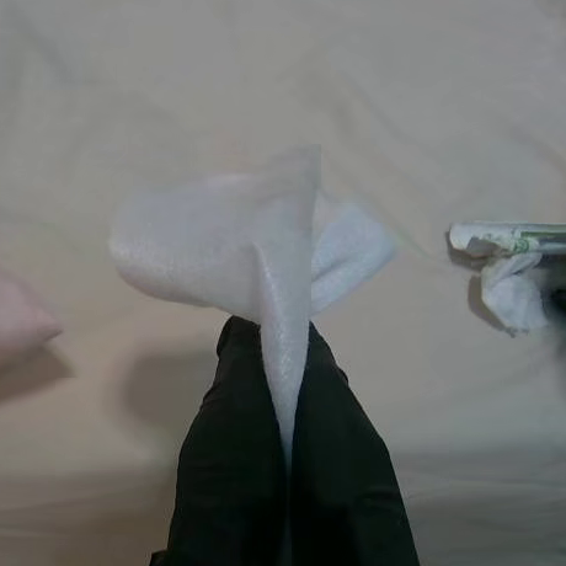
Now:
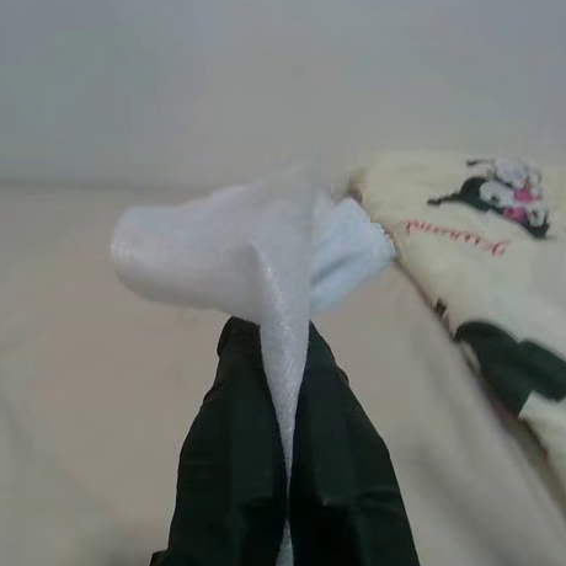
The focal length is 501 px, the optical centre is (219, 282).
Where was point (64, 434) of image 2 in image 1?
[128, 41]
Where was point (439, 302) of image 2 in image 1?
out of view
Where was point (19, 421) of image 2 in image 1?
[72, 32]
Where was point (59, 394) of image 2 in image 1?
[115, 8]
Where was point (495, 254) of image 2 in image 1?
out of view
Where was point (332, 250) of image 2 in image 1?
moved
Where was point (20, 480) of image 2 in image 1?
[85, 80]
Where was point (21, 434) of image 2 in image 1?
[77, 43]
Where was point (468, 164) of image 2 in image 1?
out of view
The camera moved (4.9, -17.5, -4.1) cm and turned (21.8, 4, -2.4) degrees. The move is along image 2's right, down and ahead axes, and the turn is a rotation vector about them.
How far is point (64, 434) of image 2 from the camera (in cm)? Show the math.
Same point in image 1: (128, 41)
Lens distortion: small
Corrected for the turn = (128, 41) rotated by (-21.8, -4, 2.4) degrees = (107, 242)
Disparity in y = 242 - 434 = -192 px
Pixels from centre = 242 - 282 = -40 px
Depth = (focal length * move down - pixels from centre * move ahead) / disparity = (501 * (-17.5) - (-40) * (-4.1)) / (-192) = (-8767.5 - 164) / (-192) = -8931.5 / (-192) = 46.5 cm
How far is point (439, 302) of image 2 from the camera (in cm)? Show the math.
Same point in image 1: out of view, so can't triangulate
Depth ≈ 61.6 cm
